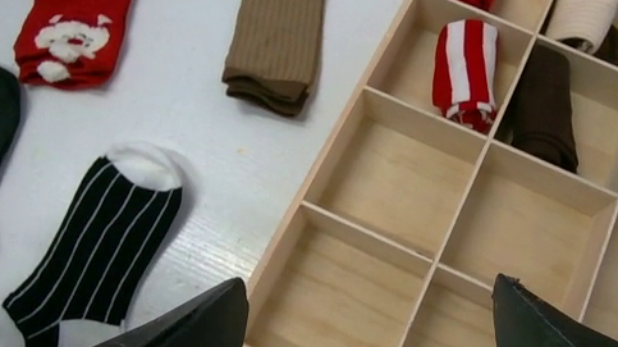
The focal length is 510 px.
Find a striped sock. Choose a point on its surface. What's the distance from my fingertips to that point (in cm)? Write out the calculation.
Where the fingertips would meet: pixel (367, 289), depth ≈ 14.9 cm
Striped sock: pixel (72, 305), depth ≈ 38.0 cm
Forward = object depth - fingertip depth = 38.0 - 14.9 = 23.1 cm
Right of the fingertips ≈ -23.3 cm
Down from the fingertips ≈ 4.2 cm
Distance = √(forward² + right² + down²) = √(23.1² + (-23.3)² + 4.2²) = 33.1 cm
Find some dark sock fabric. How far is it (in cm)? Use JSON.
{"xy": [535, 123], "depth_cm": 39.7}
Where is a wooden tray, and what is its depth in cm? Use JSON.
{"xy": [407, 217], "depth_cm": 41.7}
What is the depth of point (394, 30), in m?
0.418
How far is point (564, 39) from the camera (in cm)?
42.1
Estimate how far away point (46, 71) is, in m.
0.422
